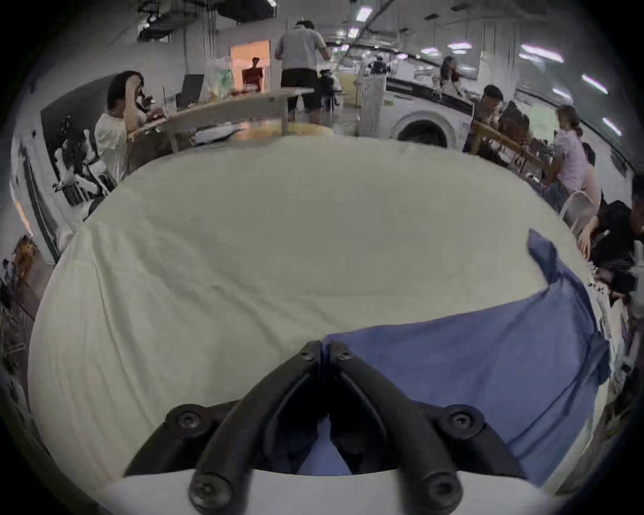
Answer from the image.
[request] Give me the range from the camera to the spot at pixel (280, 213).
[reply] 0.274 m
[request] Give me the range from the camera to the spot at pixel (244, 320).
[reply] 0.178 m
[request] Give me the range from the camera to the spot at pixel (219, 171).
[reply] 0.394 m
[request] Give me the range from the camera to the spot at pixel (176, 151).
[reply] 0.888 m
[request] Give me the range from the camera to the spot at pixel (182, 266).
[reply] 0.215 m
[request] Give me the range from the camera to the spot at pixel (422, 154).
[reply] 0.542 m
